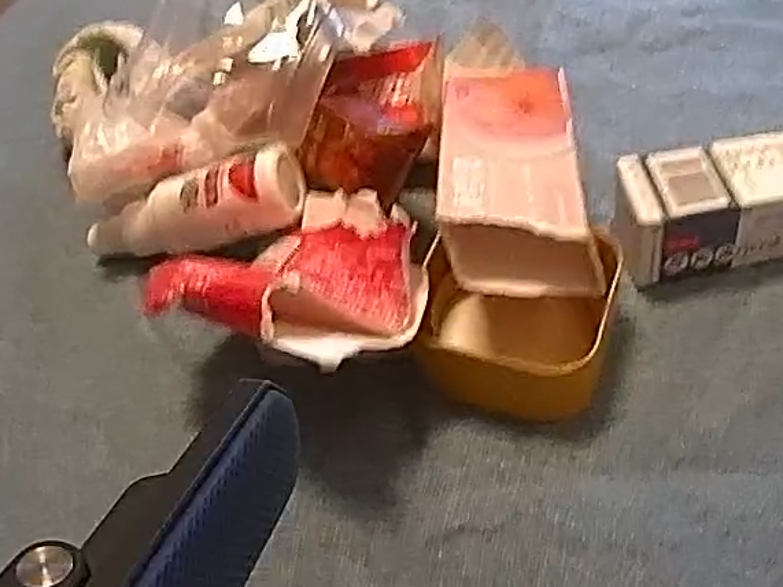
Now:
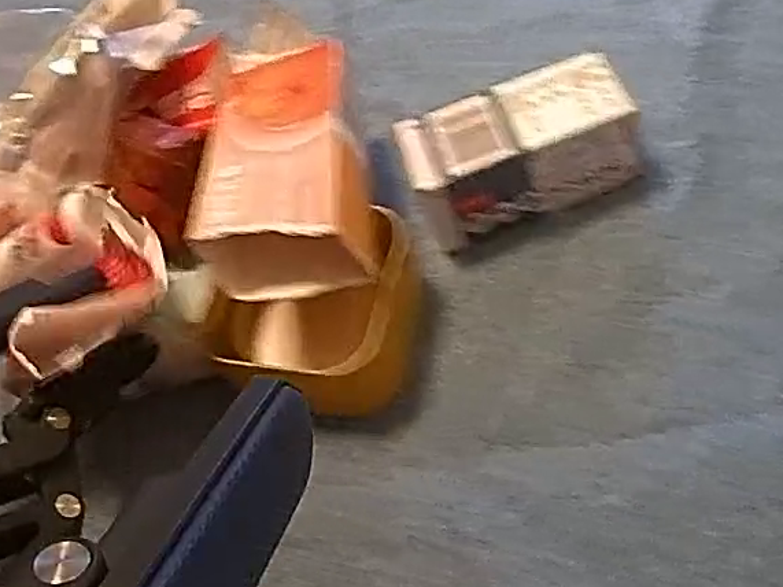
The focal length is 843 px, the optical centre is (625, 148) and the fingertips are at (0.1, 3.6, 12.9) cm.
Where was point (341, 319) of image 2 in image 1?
[531, 327]
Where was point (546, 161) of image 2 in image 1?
[753, 218]
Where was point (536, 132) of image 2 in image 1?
[750, 190]
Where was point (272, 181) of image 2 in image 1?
[516, 182]
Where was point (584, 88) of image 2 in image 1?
out of view
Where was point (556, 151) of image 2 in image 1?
[764, 211]
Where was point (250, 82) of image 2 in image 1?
[472, 90]
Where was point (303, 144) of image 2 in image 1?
[544, 156]
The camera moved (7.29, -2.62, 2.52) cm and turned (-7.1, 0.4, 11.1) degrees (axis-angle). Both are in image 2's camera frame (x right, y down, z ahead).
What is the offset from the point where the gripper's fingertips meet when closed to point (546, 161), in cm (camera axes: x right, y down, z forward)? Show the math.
Same point in image 1: (753, 218)
Lens distortion: small
With the camera's turn undone = (753, 218) rotated by (7.1, -0.4, -11.1) degrees = (748, 89)
Parallax in x = 748 − 546 = 202 px
Pixels from centre = 748 − 625 = 123 px
Depth = (focal length × move right − pixels from centre × move ahead) ÷ parallax = (843 × 7.29 − 123 × 2.52) ÷ 202 = (6145.47 − 309.96) ÷ 202 = 5835.51 ÷ 202 = 28.9 cm
Right of the camera = (x − centre x) × depth ÷ focal length = (546 − 625) × 28.9 ÷ 843 = -2.7 cm
Down from the camera = (y − centre y) × depth ÷ focal length = (161 − 148) × 28.9 ÷ 843 = 0.4 cm
Offset = (right, down, depth) − fingertips = (-2.7, 0.4, 28.9) − (0.1, 3.6, 12.9) = (-2.8, -3.2, 16.0) cm
Would the fingertips close on that exact spot? no
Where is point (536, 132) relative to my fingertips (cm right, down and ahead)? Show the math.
Same point in image 1: (750, 190)
Lens distortion: small
With the camera's turn undone = (750, 190) rotated by (7.1, -0.4, -11.1) degrees = (740, 62)
Parallax in x = 740 − 536 = 204 px
Pixels from centre = 740 − 625 = 115 px
Depth = (focal length × move right − pixels from centre × move ahead) ÷ parallax = (843 × 7.29 − 115 × 2.52) ÷ 204 = (6145.47 − 289.8) ÷ 204 = 5855.67 ÷ 204 = 28.7 cm
Right of the camera = (x − centre x) × depth ÷ focal length = (536 − 625) × 28.7 ÷ 843 = -3.0 cm
Down from the camera = (y − centre y) × depth ÷ focal length = (132 − 148) × 28.7 ÷ 843 = -0.5 cm
Offset = (right, down, depth) − fingertips = (-3.0, -0.5, 28.7) − (0.1, 3.6, 12.9) = (-3.1, -4.1, 15.8) cm
Would the fingertips close on that exact spot? no
